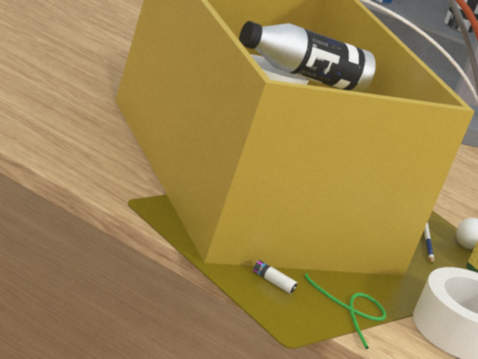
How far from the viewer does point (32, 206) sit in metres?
2.79

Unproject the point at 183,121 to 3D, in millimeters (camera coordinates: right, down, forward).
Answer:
(-64, -67, 1414)

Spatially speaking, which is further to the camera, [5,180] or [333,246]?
[5,180]

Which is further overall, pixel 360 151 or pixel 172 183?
pixel 172 183

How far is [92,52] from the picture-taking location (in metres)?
1.76

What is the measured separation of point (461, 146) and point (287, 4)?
1.349 feet

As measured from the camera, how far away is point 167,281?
2.69 meters

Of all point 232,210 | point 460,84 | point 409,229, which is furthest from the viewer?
point 460,84

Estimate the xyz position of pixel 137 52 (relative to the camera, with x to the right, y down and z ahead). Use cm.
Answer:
(-13.0, -16.2, 156.7)

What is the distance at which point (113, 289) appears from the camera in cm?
259.4

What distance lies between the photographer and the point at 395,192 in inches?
53.90

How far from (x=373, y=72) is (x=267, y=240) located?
264 mm

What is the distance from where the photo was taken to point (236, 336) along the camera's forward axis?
257.7 cm

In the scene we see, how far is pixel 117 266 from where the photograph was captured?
267.7 cm

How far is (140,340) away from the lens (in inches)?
96.78

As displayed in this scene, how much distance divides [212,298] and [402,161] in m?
1.38

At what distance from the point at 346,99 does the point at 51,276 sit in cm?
141.1
